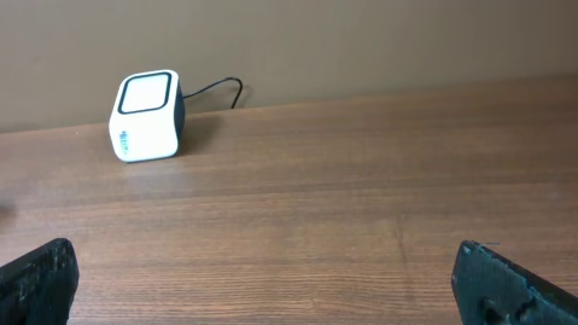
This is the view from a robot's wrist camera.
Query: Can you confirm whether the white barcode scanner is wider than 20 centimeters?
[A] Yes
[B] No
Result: B
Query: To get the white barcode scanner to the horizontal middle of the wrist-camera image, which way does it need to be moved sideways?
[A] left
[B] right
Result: B
